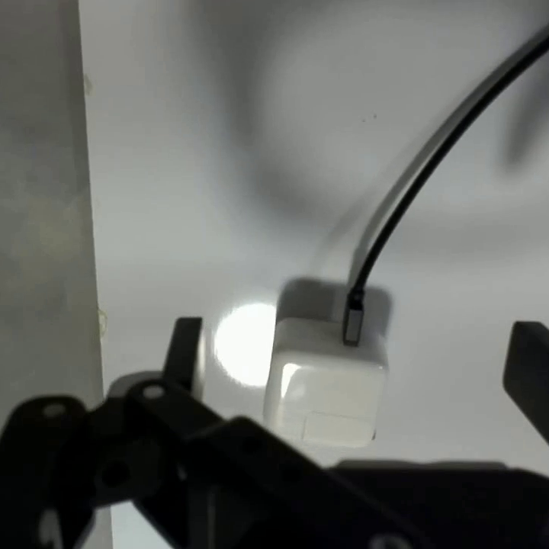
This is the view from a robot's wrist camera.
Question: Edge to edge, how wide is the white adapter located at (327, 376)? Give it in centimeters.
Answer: 4.3

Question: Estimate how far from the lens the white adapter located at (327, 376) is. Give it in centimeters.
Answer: 20.8

